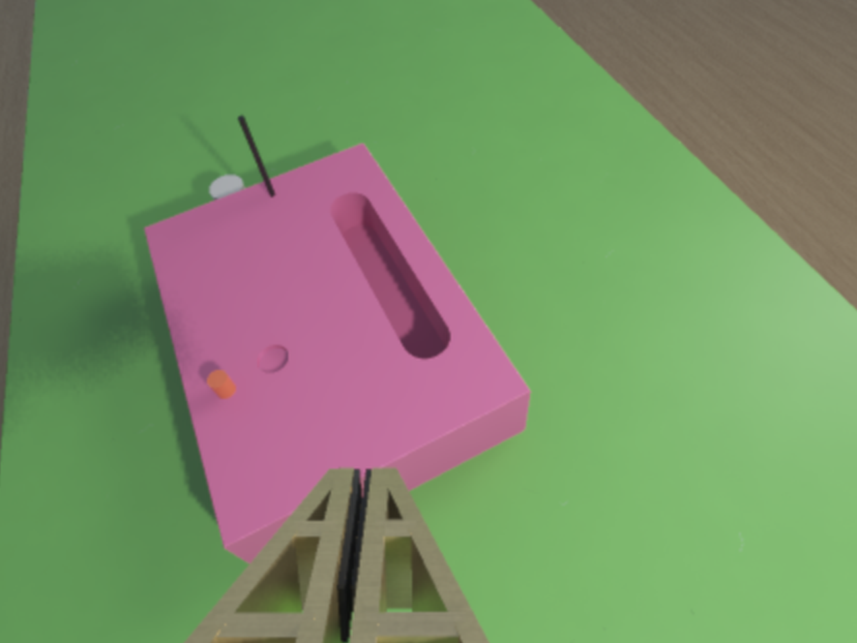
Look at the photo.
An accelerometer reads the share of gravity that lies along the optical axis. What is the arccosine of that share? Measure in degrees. 33
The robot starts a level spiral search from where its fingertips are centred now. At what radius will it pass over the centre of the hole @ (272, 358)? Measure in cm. 14.5
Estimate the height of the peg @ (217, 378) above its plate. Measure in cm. 1.3
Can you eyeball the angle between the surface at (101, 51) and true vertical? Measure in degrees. 90
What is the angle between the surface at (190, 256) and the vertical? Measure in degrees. 90
